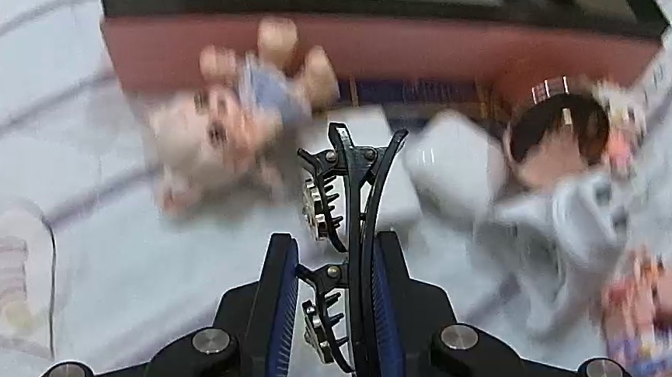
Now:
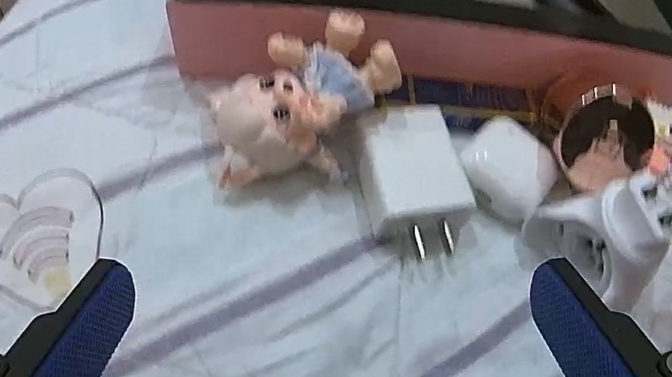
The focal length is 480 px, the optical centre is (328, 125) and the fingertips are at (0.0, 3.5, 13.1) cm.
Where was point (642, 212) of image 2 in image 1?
[594, 216]
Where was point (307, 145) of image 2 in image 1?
[246, 162]
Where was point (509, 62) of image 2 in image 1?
[455, 56]
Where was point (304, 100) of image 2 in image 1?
[238, 119]
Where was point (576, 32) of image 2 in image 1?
[526, 21]
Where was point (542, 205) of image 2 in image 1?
[494, 204]
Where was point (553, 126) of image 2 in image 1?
[502, 119]
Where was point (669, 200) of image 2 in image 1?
[625, 196]
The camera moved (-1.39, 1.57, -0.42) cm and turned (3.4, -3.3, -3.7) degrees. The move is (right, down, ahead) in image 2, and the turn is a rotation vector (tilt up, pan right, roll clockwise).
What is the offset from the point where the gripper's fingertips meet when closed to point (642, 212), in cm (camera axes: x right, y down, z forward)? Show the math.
Match in image 1: (594, 216)
Lens distortion: noticeable, but triangulation still works here
With the camera's turn undone = (594, 216) rotated by (-3.4, 3.3, 3.7) degrees = (628, 268)
Shift in y = 268 - 212 = 56 px
Pixels from centre = 268 - 125 = 143 px
Depth = (focal length · move down - pixels from centre · move ahead) / shift = (480 · 1.57 - 143 · (-0.42)) / 56 = (753.6 - (-60.06)) / 56 = 813.66 / 56 = 14.5 cm
Right of the camera ≈ 11.4 cm
Down from the camera ≈ 3.2 cm
From the fingertips = (right, down, depth) - fingertips = (11.4, 3.2, 14.5) - (0.0, 3.5, 13.1) = (11.4, -0.3, 1.4) cm
Between the fingers? no
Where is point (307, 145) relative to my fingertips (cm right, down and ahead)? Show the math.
Match in image 1: (246, 162)
Lens distortion: small
With the camera's turn undone = (246, 162) rotated by (-3.4, 3.3, 3.7) degrees = (271, 186)
Shift in y = 186 - 145 = 41 px
Pixels from centre = 186 - 125 = 61 px
Depth = (focal length · move down - pixels from centre · move ahead) / shift = (480 · 1.57 - 61 · (-0.42)) / 41 = (753.6 - (-25.62)) / 41 = 779.22 / 41 = 19.0 cm
Right of the camera = (x - centre x) · depth / focal length = (307 - 328) · 19.0 / 480 = -0.8 cm
Down from the camera = (y - centre y) · depth / focal length = (145 - 125) · 19.0 / 480 = 0.8 cm
From the fingertips = (right, down, depth) - fingertips = (-0.8, 0.8, 19.0) - (0.0, 3.5, 13.1) = (-0.8, -2.7, 5.9) cm
Between the fingers? no
